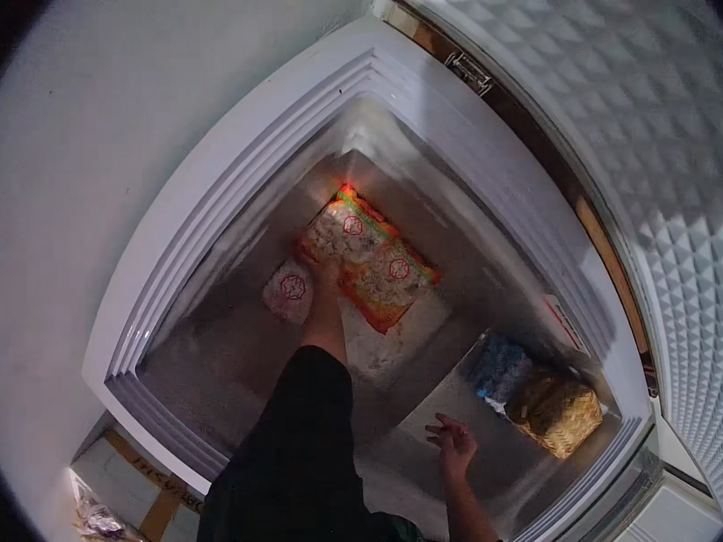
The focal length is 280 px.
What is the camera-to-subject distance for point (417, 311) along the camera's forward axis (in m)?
0.92

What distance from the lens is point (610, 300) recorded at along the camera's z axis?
0.24 metres

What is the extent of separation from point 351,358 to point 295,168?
2.626 feet

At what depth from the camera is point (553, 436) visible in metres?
0.36

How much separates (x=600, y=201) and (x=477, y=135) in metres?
0.13

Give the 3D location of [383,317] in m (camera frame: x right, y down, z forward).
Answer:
(0.057, 0.119, 0.707)

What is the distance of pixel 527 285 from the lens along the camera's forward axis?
0.32m

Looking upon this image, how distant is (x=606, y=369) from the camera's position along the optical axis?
0.28 meters

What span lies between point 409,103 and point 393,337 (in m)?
0.81

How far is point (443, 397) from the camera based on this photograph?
27.93 inches

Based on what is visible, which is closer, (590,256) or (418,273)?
(590,256)

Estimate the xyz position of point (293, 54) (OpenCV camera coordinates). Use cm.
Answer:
(-6.3, -19.1, 18.5)

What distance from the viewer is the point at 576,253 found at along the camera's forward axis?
0.23m

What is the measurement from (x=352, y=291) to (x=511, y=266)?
44.7 cm

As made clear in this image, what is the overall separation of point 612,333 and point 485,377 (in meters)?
0.42

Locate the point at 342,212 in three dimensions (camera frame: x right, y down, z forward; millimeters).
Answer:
(-45, -140, 653)

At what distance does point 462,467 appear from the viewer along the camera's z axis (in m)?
0.35

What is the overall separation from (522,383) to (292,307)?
0.66 metres

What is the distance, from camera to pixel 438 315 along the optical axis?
91.9 cm
